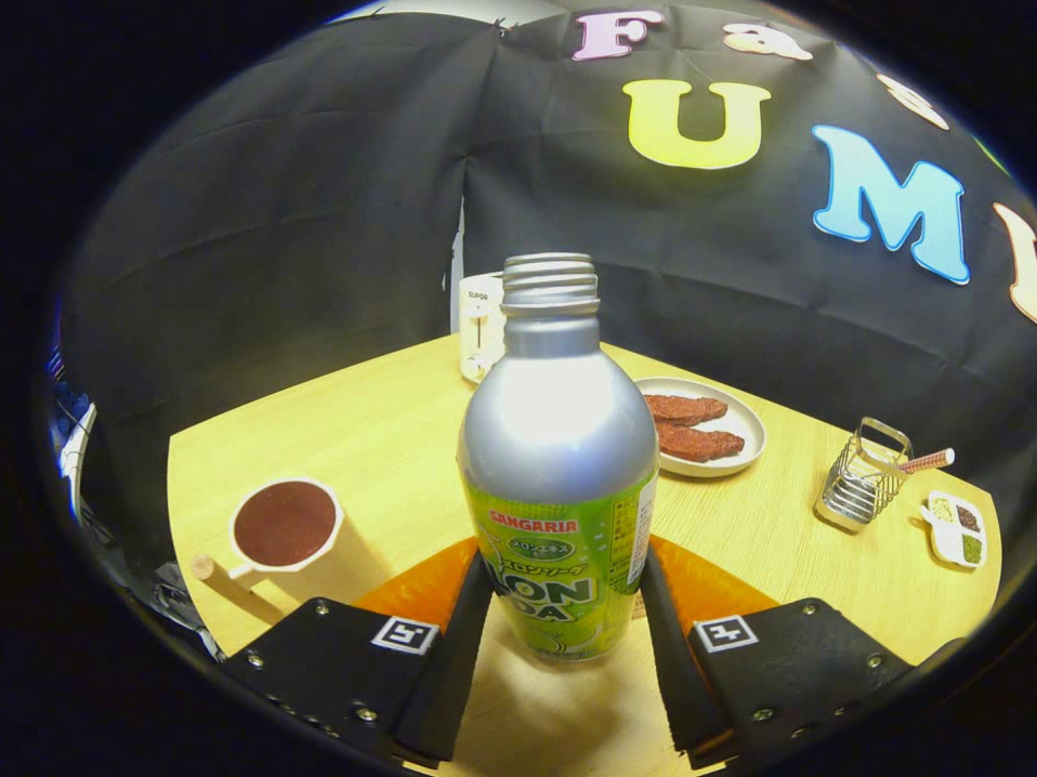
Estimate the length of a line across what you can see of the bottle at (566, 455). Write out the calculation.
Physical size ≈ 5.6 cm
Endpoints: (463, 478), (657, 435)
Apparent size = √((657 - 463)² + (478 - 435)²) = 199 px
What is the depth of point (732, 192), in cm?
48.9
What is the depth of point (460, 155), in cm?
79.3
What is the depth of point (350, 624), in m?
0.062
